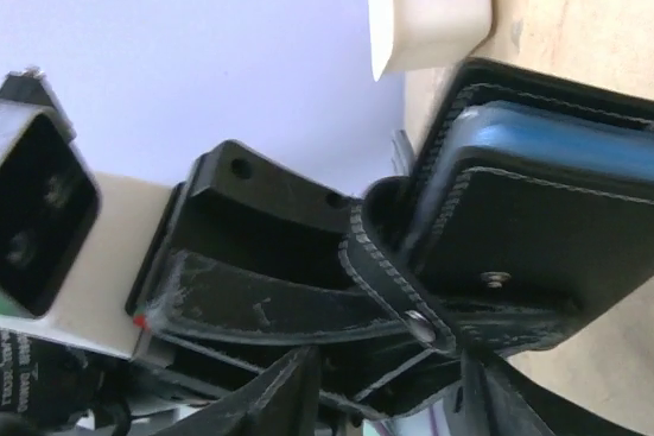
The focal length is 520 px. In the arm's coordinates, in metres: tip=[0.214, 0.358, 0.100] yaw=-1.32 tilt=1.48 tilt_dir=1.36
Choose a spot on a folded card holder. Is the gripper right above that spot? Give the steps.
Folded card holder: pixel (588, 221)
Going straight down, the gripper lands at: (392, 331)
Offset right in the picture ≈ 0.027 m
Offset up in the picture ≈ 0.041 m
Picture right, in the arm's axes = (cos(yaw), sin(yaw)) = (cos(-1.32), sin(-1.32)) = (0.248, -0.969)
Picture up, in the arm's axes = (-sin(yaw), cos(yaw)) = (0.969, 0.248)
Move = offset right · picture right + offset up · picture up = 0.027 · (0.248, -0.969) + 0.041 · (0.969, 0.248) = (0.046, -0.016) m
Target = tip + move = (0.214, 0.358) + (0.046, -0.016) = (0.260, 0.342) m
Distance to move = √(0.046² + (-0.016)²) = 0.049 m
Lined up (within 0.02 m)? 0.049 ≥ 0.02, so no
